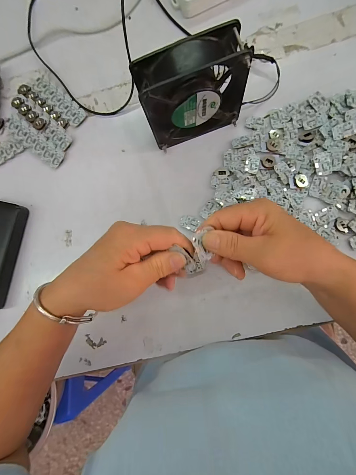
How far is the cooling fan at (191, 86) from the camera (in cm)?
29.1
